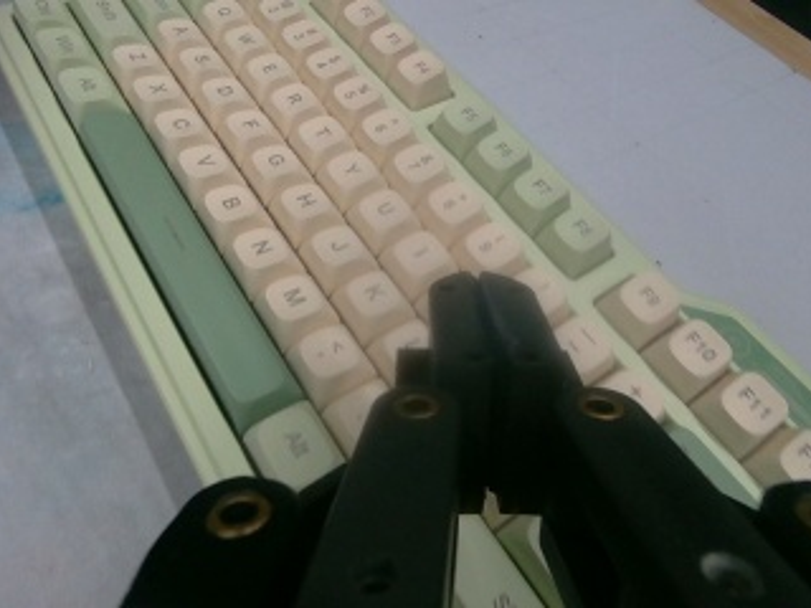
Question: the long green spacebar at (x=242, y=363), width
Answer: I'd put it at 0.016 m.

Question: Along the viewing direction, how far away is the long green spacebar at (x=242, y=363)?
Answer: The depth is 0.135 m.

